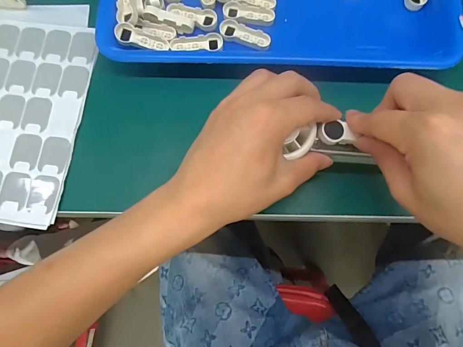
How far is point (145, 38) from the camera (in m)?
0.318
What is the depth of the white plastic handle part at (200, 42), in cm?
32.7
